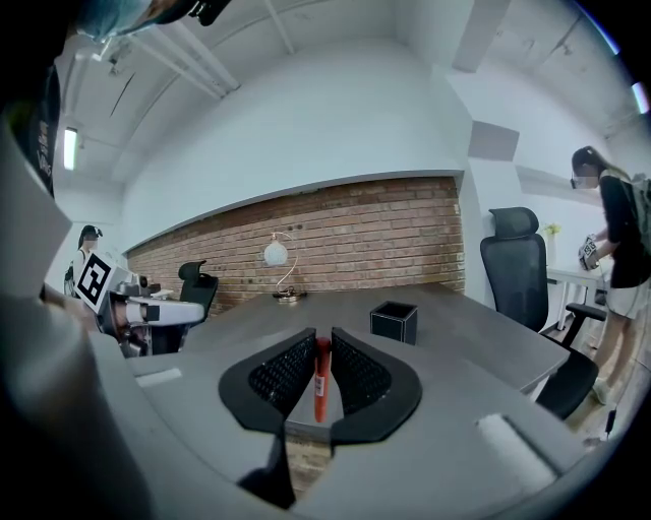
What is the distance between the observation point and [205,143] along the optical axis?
101.1cm

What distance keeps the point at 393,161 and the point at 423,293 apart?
723mm

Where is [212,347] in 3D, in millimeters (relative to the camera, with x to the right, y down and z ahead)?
(-377, 310, 390)

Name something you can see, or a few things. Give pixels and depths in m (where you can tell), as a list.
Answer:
- red pen (320, 378)
- black pen holder (395, 321): 0.293 m

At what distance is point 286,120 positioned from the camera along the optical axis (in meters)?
0.84

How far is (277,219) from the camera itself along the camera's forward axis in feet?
3.39

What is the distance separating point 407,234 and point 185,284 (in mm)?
1750

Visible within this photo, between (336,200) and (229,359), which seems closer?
(229,359)

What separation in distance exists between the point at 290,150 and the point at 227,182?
0.53m

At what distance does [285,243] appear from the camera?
3.375 ft

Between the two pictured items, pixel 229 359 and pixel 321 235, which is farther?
pixel 321 235

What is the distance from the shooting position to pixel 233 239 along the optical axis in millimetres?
1126

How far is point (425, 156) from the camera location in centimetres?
68.7

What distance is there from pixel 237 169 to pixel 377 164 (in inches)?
37.45

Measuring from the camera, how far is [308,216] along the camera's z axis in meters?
0.98

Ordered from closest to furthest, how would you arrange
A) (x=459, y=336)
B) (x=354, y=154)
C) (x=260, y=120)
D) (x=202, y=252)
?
(x=459, y=336)
(x=354, y=154)
(x=260, y=120)
(x=202, y=252)

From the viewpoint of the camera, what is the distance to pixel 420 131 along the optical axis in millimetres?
680

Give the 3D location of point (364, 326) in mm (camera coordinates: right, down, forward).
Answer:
(132, 248, 489)
